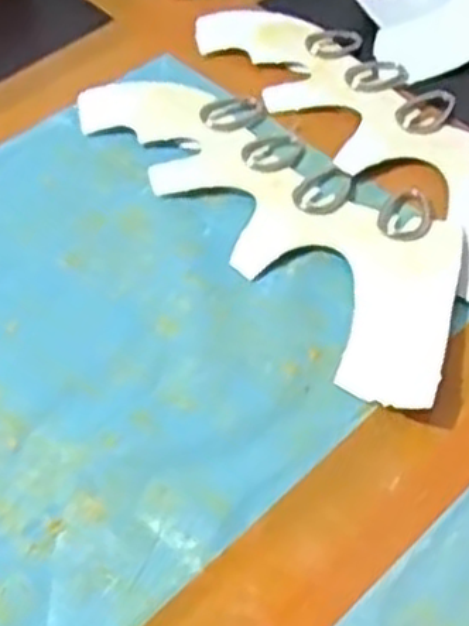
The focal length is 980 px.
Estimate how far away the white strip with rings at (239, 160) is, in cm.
40.3
